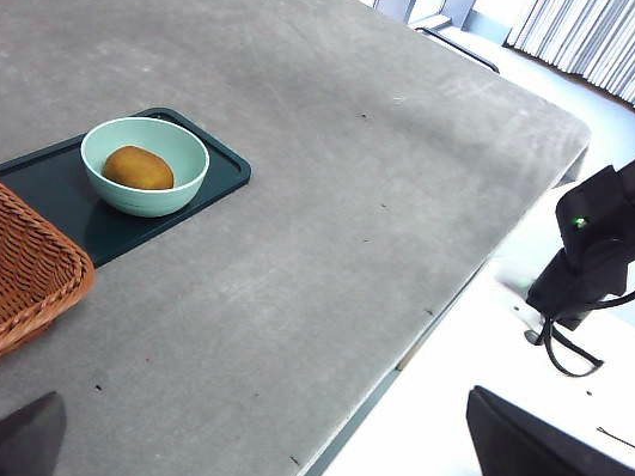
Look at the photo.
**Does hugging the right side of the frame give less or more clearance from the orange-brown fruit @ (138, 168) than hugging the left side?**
more

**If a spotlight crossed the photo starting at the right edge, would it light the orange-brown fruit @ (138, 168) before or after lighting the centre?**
after

